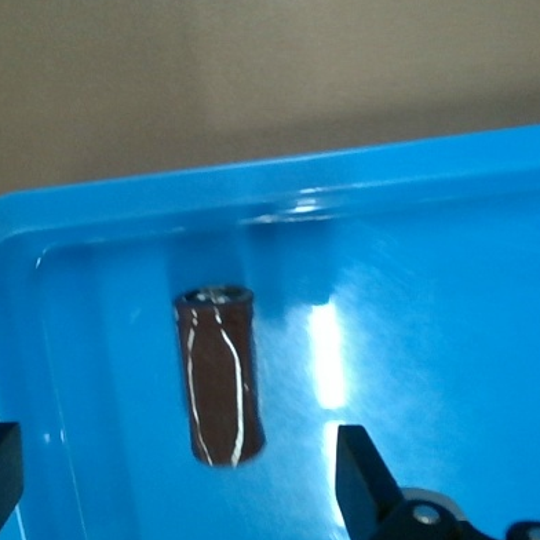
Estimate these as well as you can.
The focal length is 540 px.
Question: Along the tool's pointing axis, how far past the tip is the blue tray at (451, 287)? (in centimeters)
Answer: about 4.8 centimeters

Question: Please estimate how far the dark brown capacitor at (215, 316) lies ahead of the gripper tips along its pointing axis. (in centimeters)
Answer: about 2.7 centimeters

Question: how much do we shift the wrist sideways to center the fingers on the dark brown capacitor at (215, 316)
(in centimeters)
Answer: 1.1 centimeters right

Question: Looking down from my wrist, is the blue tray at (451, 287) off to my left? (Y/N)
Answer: N

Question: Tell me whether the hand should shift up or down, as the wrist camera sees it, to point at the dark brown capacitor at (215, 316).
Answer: up

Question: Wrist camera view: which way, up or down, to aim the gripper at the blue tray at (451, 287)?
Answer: up

